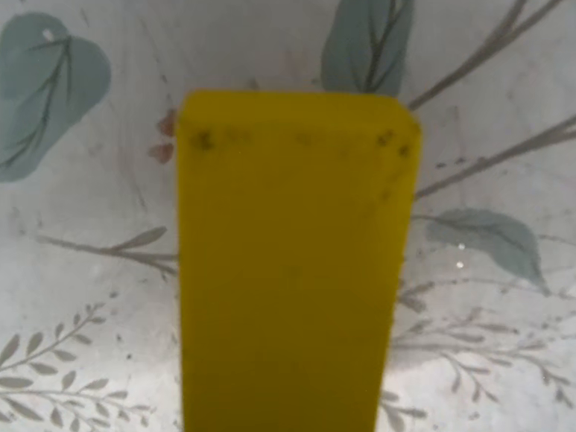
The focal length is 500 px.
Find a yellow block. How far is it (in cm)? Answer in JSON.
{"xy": [314, 270], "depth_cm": 6.9}
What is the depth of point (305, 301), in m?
0.071
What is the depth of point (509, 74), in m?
0.086
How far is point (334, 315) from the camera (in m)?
0.072
